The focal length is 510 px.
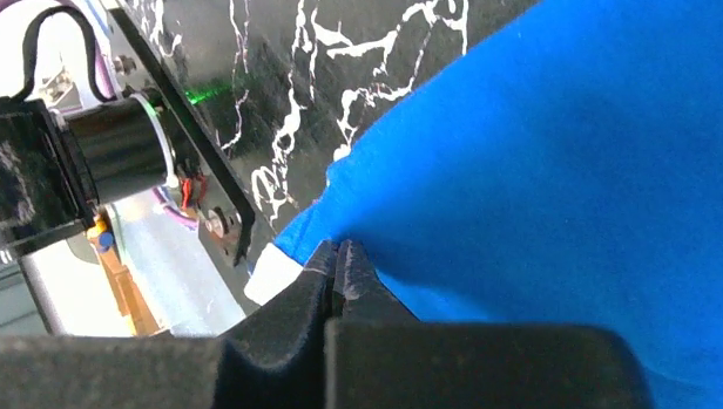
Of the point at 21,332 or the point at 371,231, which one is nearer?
the point at 371,231

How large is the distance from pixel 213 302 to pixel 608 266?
0.397 m

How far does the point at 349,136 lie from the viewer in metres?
0.187

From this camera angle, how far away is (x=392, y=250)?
0.135 meters

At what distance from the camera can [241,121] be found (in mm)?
258

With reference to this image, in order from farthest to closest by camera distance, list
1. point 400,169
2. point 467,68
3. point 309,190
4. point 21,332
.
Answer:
point 21,332
point 309,190
point 400,169
point 467,68

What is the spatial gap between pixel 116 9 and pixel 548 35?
0.349 meters

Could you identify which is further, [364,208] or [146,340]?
[364,208]

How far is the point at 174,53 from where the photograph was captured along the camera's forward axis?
0.299 m

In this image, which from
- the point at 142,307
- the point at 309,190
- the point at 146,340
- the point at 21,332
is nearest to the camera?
the point at 146,340

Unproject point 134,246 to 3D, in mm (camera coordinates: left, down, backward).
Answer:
(307, 57, -690)

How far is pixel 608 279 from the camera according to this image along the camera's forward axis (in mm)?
102

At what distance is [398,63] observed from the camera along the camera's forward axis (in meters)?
0.152

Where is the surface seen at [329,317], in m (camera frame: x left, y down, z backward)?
(0.006, 0.020, -0.090)

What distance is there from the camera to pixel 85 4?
1.367 ft

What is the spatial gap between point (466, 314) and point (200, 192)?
0.827ft

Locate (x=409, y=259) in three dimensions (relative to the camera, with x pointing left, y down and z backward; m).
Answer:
(-0.012, 0.014, -0.132)

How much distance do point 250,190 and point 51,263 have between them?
2.090 meters

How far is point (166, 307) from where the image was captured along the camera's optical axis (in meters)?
0.662

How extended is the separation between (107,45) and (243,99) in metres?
0.224

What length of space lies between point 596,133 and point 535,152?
0.042 feet

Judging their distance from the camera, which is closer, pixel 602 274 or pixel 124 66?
pixel 602 274

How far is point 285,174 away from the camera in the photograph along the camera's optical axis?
0.239m
